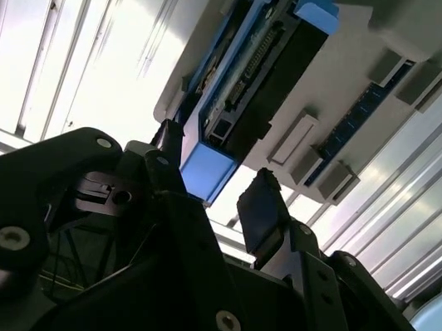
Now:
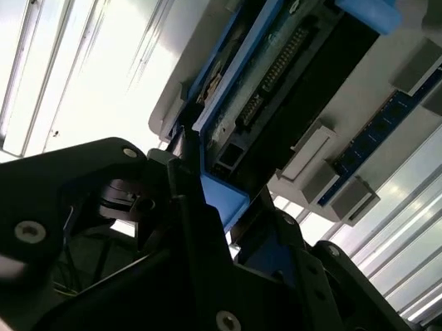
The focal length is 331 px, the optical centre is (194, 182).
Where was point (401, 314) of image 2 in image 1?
[388, 293]
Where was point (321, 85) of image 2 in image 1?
[286, 72]
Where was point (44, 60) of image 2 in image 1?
[61, 58]
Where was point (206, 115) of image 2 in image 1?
[203, 101]
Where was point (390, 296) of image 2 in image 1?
[375, 274]
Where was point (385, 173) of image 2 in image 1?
[366, 158]
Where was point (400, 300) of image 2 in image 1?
[385, 278]
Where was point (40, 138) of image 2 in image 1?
[56, 128]
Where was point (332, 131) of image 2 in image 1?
[316, 119]
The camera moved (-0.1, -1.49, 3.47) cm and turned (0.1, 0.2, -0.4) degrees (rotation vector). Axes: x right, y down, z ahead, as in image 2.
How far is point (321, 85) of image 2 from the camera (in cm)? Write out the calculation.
Match in image 1: (286, 72)
Lens distortion: small
Corrected for the turn = (286, 72) rotated by (-0.1, -0.2, 0.4) degrees = (285, 73)
Parallax in x = 285 − 321 = -36 px
Pixels from centre = 285 − 194 = 91 px
Depth = (focal length × move right − pixels from centre × move ahead) / parallax = (331 × (-0.1) − 91 × 3.47) / (-36) = (-33.1 − 315.77) / (-36) = -348.87 / (-36) = 9.7 cm
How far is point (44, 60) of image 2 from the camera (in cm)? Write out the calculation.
Match in image 1: (61, 58)
Lens distortion: small
Corrected for the turn = (61, 58) rotated by (-0.1, -0.2, 0.4) degrees = (61, 58)
Parallax in x = 61 − 44 = 17 px
Pixels from centre = 61 − 194 = -133 px
Depth = (focal length × move right − pixels from centre × move ahead) / parallax = (331 × (-0.1) − (-133) × 3.47) / 17 = (-33.1 − (-461.51)) / 17 = 428.41 / 17 = 25.2 cm
